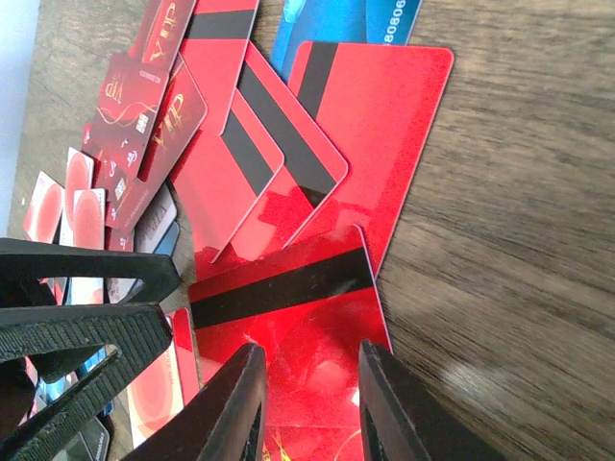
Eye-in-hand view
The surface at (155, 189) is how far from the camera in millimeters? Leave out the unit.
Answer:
174
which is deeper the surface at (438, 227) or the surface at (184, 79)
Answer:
surface at (184, 79)
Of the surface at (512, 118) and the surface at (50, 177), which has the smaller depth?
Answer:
surface at (512, 118)
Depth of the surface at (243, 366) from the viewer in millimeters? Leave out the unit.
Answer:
78
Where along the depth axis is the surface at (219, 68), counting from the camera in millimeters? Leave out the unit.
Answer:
150
